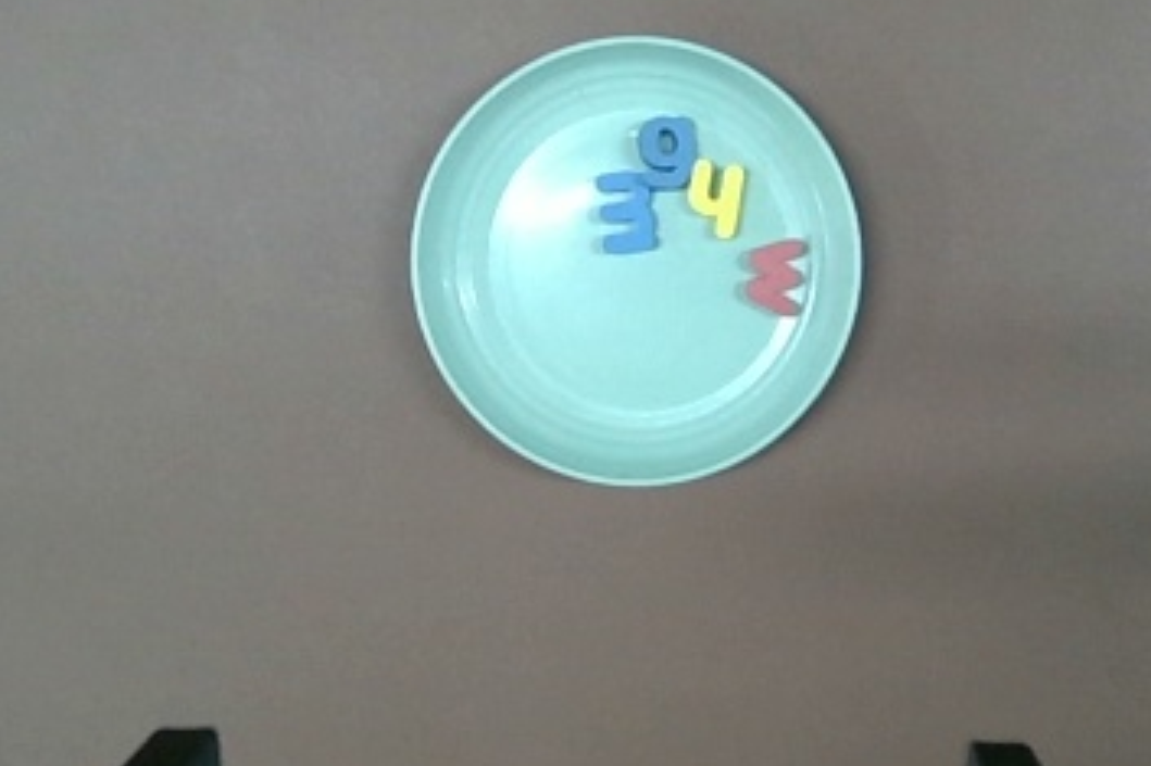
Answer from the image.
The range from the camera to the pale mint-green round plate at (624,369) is 58.4 centimeters.
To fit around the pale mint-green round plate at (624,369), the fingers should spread 19.9 centimeters.
